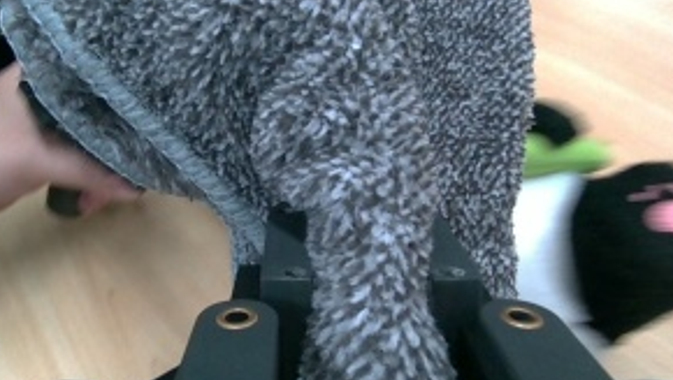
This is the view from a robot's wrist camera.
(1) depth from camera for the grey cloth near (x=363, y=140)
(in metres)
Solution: 0.090 m
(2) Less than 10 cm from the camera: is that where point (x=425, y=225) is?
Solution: yes
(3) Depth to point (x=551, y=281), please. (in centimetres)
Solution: 17.1 cm
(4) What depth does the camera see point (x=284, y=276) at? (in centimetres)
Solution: 7.6 cm
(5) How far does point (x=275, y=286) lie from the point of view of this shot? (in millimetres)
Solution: 76 mm
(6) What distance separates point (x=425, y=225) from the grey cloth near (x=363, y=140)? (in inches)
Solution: 0.7 in
